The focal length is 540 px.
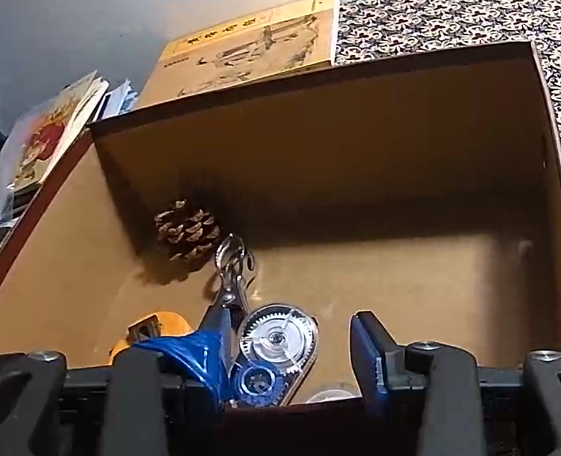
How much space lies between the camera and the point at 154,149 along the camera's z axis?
1.290 feet

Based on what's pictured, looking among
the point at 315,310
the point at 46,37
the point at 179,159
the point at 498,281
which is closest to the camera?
the point at 498,281

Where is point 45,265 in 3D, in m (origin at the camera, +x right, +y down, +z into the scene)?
(-0.160, 0.028, 0.348)

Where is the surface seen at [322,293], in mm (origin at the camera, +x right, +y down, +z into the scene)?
(26, 42, 344)

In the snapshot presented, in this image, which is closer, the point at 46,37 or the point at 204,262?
the point at 204,262

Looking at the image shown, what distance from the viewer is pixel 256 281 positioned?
371 millimetres

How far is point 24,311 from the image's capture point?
0.326 meters

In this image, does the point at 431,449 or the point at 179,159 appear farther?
the point at 179,159

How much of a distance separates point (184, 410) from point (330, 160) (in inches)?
11.22

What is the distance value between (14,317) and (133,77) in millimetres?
544

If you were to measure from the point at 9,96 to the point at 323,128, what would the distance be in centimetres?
69.6

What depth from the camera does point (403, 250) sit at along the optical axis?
0.343m

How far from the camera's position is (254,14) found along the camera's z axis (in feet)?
2.252

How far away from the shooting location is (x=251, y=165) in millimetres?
383

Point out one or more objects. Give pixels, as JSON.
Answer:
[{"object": "small clear tape roll", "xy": [331, 395]}, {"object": "orange tape measure", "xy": [155, 329]}]

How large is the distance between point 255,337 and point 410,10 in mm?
439

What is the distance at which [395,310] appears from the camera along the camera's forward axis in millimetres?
315

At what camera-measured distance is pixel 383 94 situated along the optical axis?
31.8 centimetres
